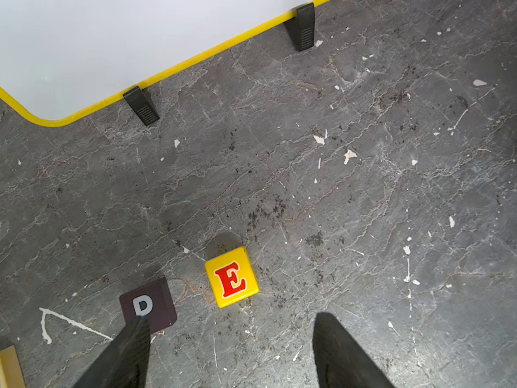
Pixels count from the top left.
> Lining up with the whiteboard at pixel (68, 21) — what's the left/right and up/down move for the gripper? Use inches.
The alignment correction needed for the whiteboard at pixel (68, 21) in the gripper's frame is 3.8 inches left and 3.6 inches up.
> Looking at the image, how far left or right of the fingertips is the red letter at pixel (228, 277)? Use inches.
The left/right gap between the gripper fingers and the red letter at pixel (228, 277) measures 0.1 inches left.
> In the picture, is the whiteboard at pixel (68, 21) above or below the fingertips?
The whiteboard at pixel (68, 21) appears above the fingertips in the picture.
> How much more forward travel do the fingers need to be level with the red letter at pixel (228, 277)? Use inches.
Along the tool axis, the red letter at pixel (228, 277) sits beyond the tool tip by 2.9 inches.
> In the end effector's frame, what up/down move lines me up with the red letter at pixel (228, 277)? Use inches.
For the arm to point straight at the red letter at pixel (228, 277), its up/down shift in the gripper's own frame is 1.9 inches down.
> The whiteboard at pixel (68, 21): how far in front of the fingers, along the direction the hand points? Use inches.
The whiteboard at pixel (68, 21) lies ahead of the gripper tips, along the gripper axis, by 4.9 inches.
